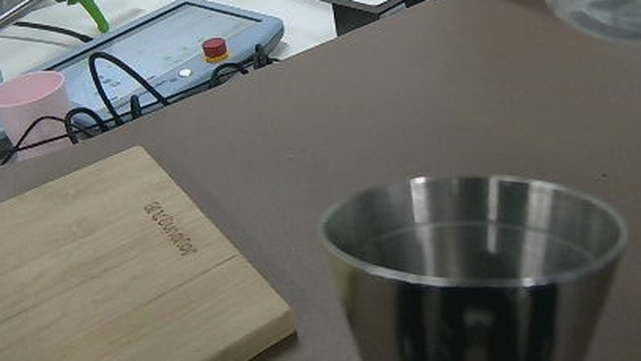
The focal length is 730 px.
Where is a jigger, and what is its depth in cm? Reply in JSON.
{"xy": [529, 260], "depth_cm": 19.9}
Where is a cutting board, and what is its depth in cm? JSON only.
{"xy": [96, 300], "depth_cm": 42.8}
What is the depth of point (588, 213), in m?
0.191
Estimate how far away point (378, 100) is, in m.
0.643
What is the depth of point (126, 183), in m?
0.534
